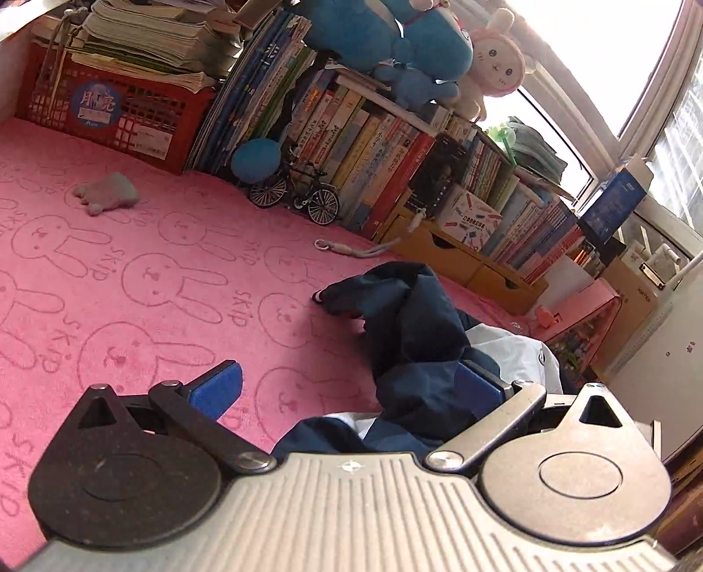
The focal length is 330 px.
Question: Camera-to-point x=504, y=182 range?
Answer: 61.4 cm.

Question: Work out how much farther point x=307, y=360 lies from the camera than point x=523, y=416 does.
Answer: 21.2 cm.

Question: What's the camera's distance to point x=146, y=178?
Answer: 35.7 cm.

